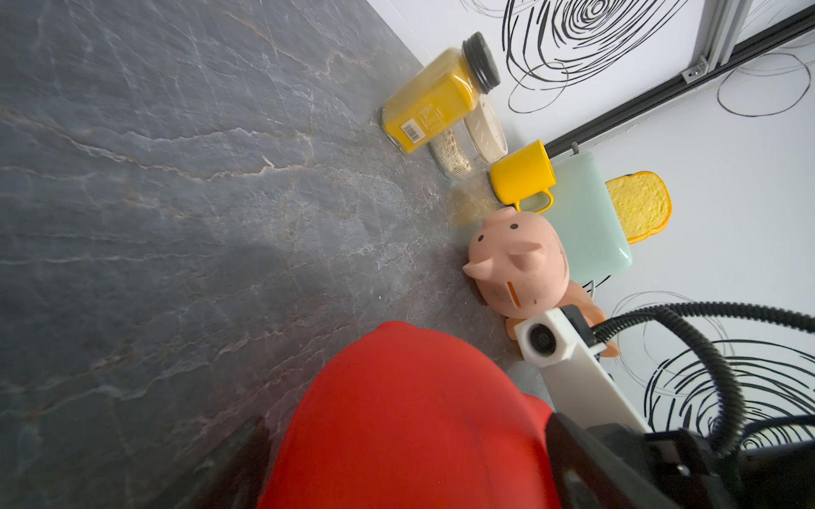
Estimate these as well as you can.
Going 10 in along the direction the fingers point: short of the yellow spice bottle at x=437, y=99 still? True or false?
false
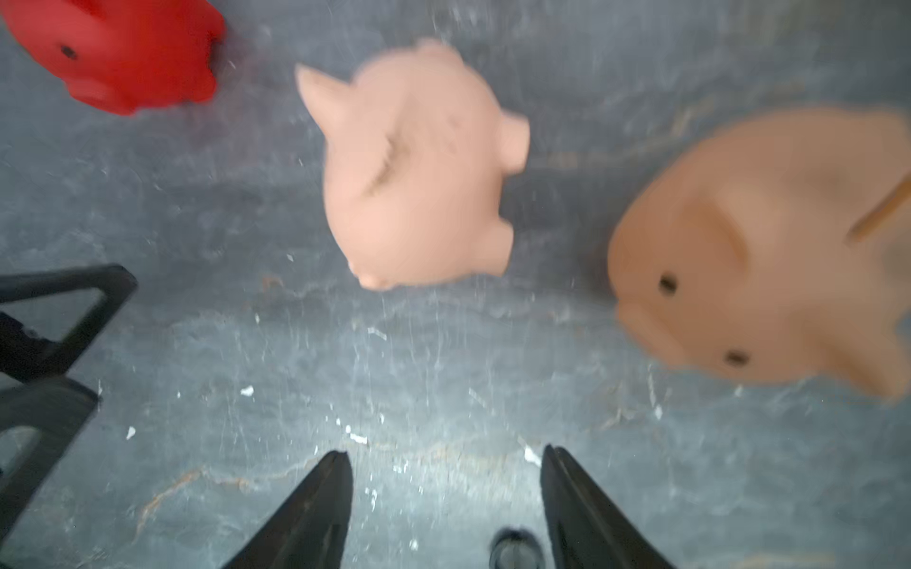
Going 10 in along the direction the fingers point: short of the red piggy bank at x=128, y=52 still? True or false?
false
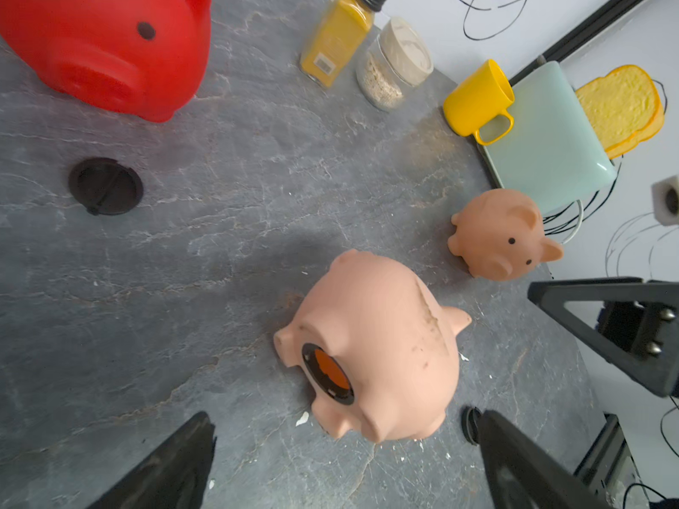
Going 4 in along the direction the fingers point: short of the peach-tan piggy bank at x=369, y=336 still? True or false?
false
